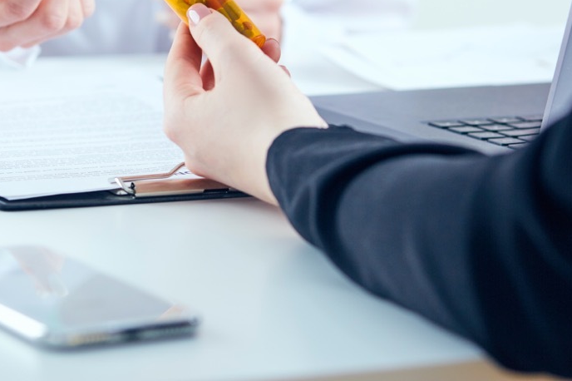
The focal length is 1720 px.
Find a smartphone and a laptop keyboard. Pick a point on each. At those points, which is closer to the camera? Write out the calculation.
Smartphone: at (49, 296), depth: about 77.5 cm
Laptop keyboard: at (495, 129), depth: about 105.7 cm
Depths: 77.5 < 105.7
Answer: smartphone
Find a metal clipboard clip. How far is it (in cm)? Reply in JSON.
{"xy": [165, 185], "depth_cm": 95.0}
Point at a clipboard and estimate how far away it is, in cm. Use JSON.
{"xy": [79, 200], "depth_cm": 93.1}
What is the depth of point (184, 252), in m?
0.860
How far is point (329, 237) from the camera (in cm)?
82.2
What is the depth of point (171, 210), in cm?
93.0
